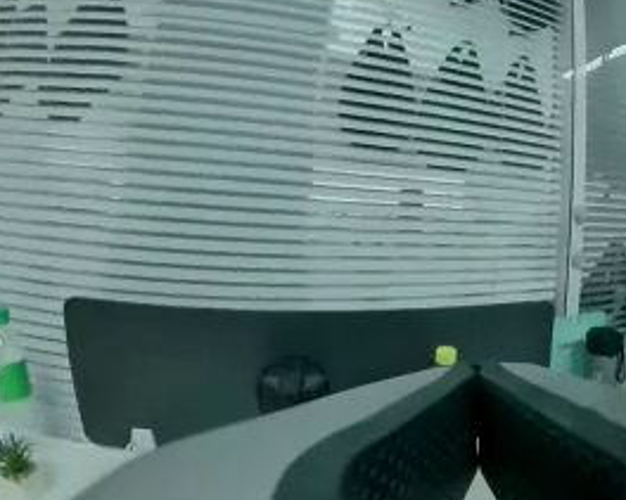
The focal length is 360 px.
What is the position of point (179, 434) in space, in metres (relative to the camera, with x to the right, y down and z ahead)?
(-0.216, 0.277, 0.560)

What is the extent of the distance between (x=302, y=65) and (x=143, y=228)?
36.0cm

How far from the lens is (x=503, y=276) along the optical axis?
603 mm

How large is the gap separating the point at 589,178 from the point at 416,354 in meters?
0.517

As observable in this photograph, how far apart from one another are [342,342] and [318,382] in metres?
0.094

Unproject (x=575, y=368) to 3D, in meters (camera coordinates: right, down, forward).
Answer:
(0.477, 0.255, 0.557)

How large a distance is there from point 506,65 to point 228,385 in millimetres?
745

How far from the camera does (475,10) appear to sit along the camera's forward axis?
1.829 ft

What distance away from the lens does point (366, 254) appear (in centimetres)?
60.4

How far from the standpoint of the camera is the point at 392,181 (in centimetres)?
59.6

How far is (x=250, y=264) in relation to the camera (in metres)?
0.601

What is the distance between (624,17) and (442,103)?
579 millimetres

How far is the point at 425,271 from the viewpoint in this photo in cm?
60.5

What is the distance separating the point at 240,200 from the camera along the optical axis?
592mm

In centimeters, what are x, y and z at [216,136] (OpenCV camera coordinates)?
(-15.9, -17.4, 58.3)

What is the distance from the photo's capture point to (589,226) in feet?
1.965

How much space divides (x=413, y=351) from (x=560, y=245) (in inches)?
14.31

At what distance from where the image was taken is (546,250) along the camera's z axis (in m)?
0.597
